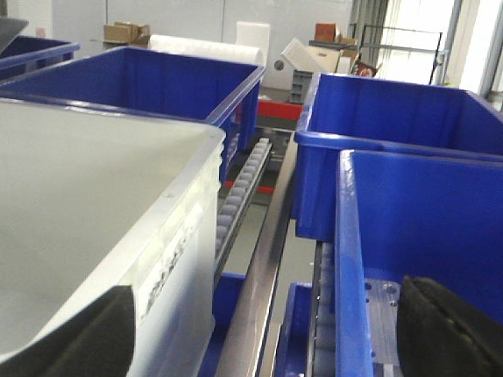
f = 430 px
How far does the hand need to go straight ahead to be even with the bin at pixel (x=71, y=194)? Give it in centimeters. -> 31.0
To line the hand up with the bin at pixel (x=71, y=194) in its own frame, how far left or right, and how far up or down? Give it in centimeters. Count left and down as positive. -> [19.7, 8.5]
